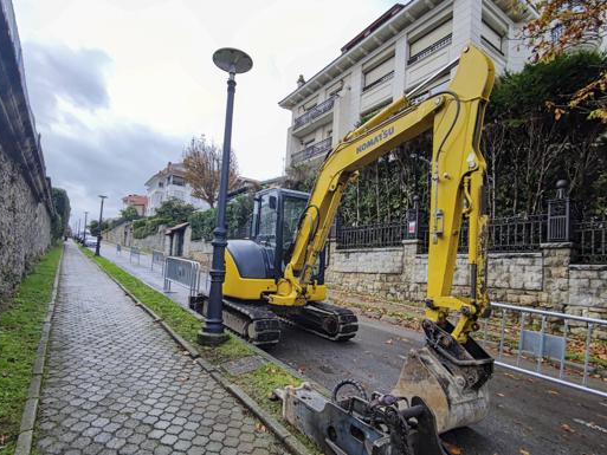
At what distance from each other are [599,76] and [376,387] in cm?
839

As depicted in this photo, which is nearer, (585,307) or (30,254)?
(585,307)

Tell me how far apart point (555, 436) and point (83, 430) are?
4250 millimetres

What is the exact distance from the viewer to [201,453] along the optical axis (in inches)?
107

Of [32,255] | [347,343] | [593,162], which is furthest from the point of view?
[32,255]

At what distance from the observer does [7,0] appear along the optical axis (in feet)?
10.5

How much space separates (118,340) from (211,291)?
67.3 inches

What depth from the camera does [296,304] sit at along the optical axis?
5.76m

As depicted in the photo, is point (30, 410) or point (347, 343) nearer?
point (30, 410)

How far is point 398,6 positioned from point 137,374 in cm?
2070

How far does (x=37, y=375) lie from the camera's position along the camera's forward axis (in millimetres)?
3823

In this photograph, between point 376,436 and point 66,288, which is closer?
point 376,436

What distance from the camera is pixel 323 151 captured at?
2298 centimetres

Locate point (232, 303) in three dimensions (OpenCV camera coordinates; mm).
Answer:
(-1251, 1328, 6283)

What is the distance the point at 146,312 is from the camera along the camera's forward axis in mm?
7779

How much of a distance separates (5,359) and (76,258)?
2220 cm

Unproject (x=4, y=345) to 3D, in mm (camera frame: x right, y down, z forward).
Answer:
(-3856, 1523, 4523)

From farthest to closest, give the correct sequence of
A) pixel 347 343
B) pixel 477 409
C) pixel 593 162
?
1. pixel 593 162
2. pixel 347 343
3. pixel 477 409

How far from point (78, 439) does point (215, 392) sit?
1.31 m

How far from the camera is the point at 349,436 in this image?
8.47 ft

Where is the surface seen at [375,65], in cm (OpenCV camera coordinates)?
(402, -908, 2028)

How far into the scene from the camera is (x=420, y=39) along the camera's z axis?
696 inches

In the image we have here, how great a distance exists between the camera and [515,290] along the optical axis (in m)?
8.41
